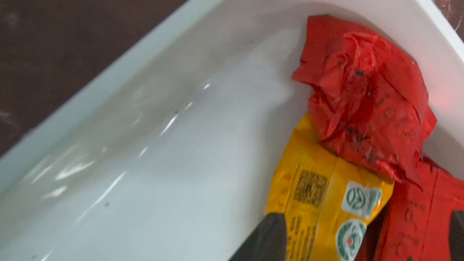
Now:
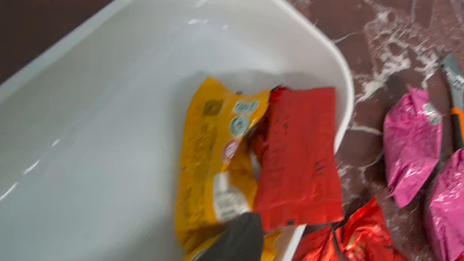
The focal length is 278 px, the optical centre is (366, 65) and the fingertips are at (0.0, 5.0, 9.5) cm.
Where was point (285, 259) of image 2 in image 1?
out of view
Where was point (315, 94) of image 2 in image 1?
out of view
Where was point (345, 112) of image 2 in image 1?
out of view
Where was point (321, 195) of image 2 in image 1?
out of view
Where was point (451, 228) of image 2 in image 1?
out of view
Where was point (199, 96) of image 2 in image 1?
[292, 153]
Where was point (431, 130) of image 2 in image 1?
out of view
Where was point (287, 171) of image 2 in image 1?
out of view
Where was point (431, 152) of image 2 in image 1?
out of view
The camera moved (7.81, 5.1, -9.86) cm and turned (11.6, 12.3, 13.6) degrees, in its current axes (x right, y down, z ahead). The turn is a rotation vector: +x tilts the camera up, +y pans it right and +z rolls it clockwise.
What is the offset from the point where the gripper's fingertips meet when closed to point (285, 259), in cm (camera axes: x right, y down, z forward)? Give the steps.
In image 1: out of view, so can't triangulate
Estimated depth ≈ 17.1 cm
Right of the camera ≈ -5.0 cm
Down from the camera ≈ 11.2 cm
From the fingertips = (right, down, depth) - fingertips = (-5.0, 11.2, 17.1) - (0.0, 5.0, 9.5) = (-5.0, 6.2, 7.6) cm
Between the fingers? no
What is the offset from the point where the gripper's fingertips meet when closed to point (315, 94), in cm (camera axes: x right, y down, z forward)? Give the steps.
In image 1: out of view, so can't triangulate
Estimated depth ≈ 23.7 cm
Right of the camera ≈ -4.4 cm
Down from the camera ≈ 2.3 cm
From the fingertips = (right, down, depth) - fingertips = (-4.4, 2.3, 23.7) - (0.0, 5.0, 9.5) = (-4.4, -2.7, 14.2) cm
Between the fingers? no
